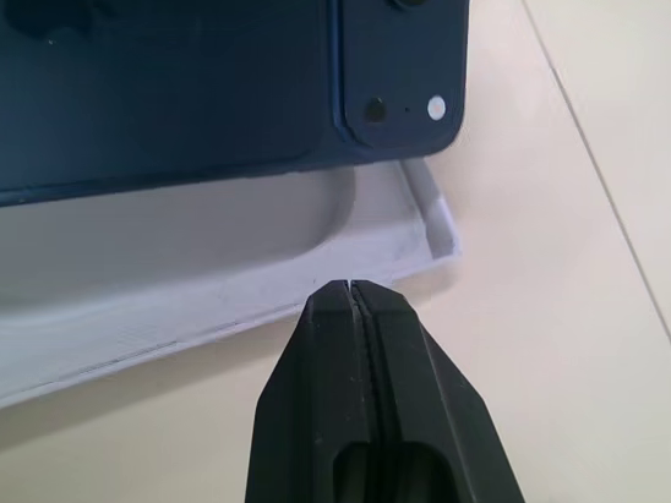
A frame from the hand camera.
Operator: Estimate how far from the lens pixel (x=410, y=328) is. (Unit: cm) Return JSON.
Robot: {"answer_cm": 7.4}
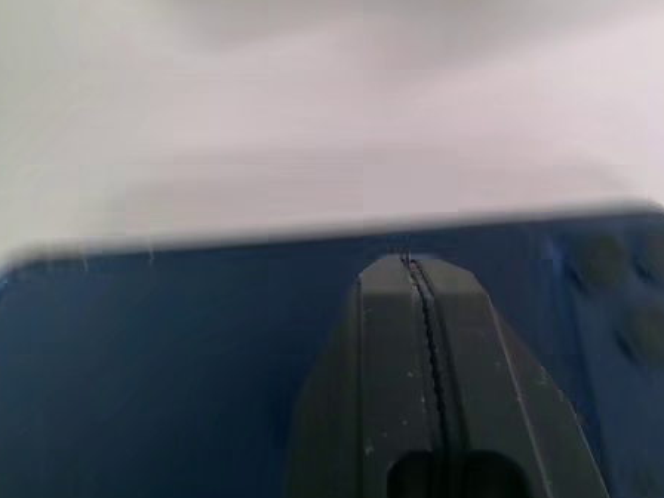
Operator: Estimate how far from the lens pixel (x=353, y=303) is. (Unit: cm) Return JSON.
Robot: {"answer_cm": 7.5}
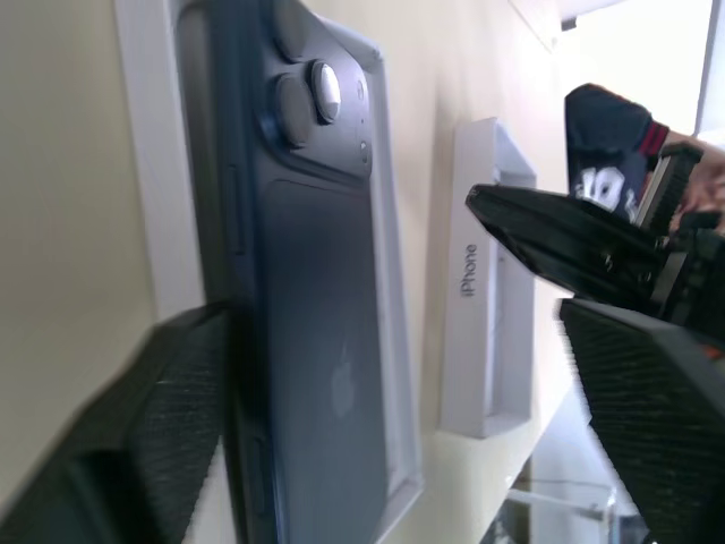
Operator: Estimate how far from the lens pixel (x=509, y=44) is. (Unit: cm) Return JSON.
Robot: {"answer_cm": 40.5}
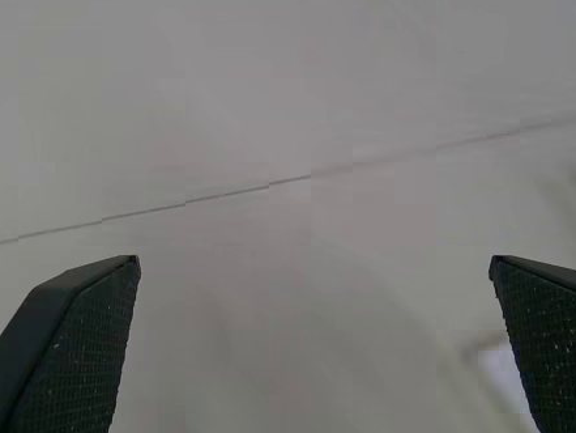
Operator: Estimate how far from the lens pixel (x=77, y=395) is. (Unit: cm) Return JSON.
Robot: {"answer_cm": 7.0}
